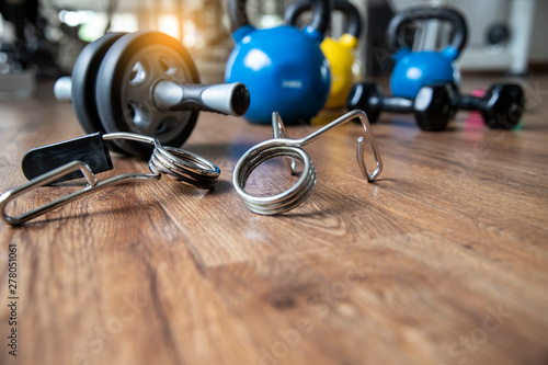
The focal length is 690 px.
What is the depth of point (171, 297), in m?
0.476
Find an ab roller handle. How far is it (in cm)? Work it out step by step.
Location: (185, 97)
Opposite edges: (54, 88), (249, 101)
Size in the image = √((249 - 54)² + (101 - 88)²) = 195 px
Actual size ≈ 20.5 cm
Depth = focal length · actual size / size in the image = 690 · 20.5 / 195 = 72.5 cm
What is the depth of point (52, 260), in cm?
52.1
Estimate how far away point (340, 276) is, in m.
0.495
